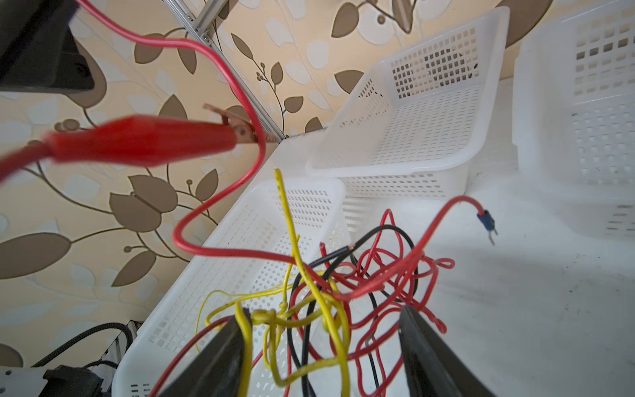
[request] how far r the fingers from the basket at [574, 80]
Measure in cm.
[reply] Around 40.9cm, I'd say.
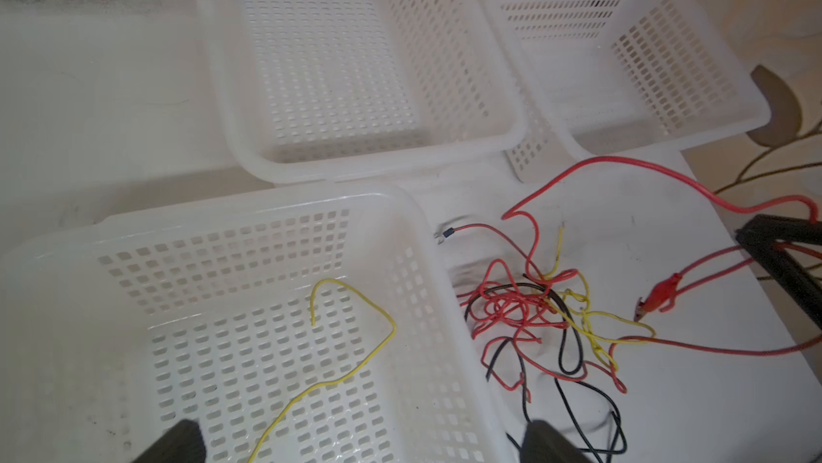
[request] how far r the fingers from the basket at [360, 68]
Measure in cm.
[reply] Around 40.7cm, I'd say.
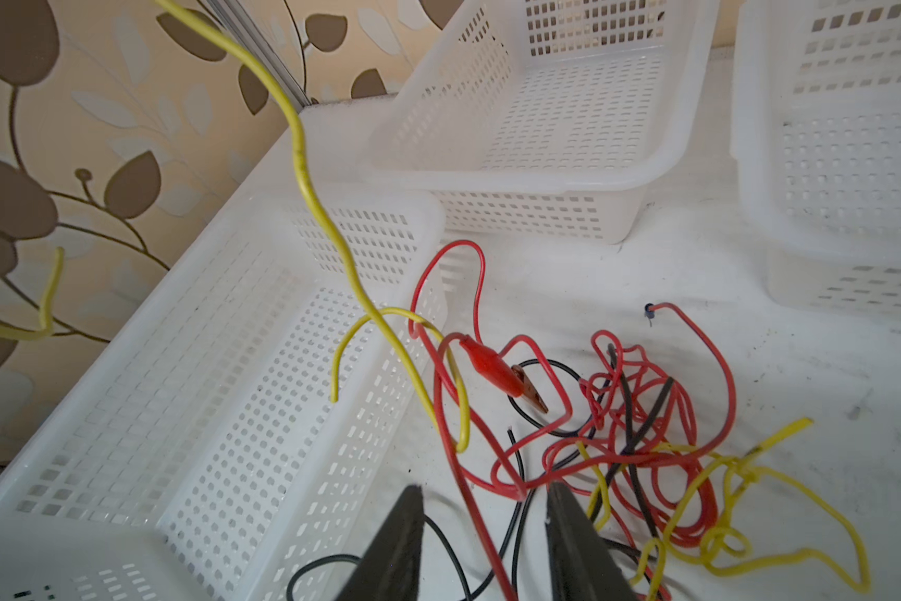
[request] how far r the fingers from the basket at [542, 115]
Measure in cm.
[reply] Around 42.6cm, I'd say.
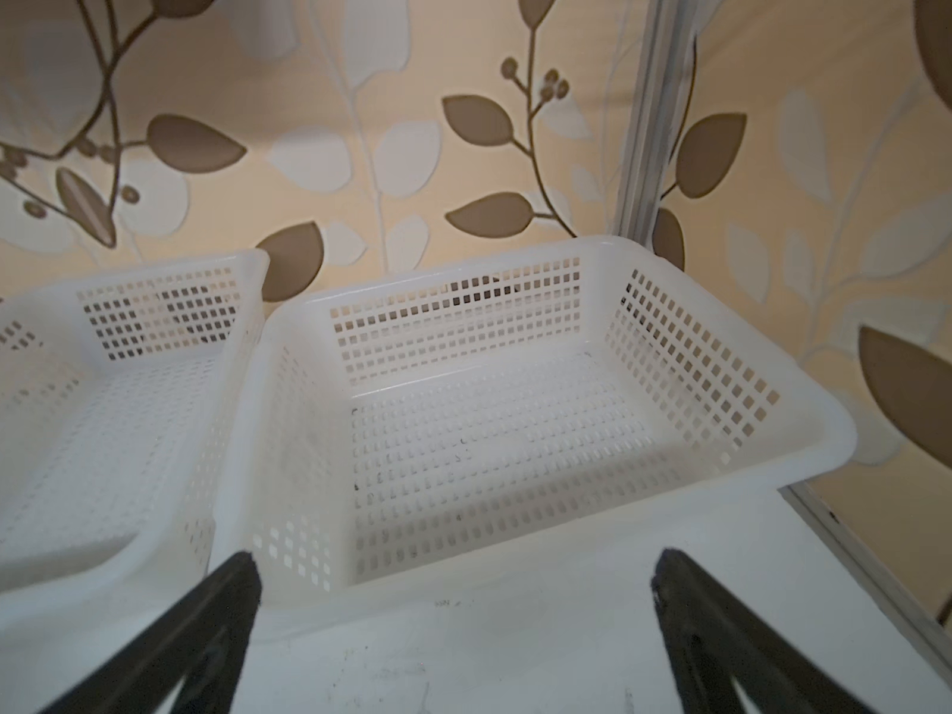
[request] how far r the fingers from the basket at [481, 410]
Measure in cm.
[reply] Around 28.6cm, I'd say.
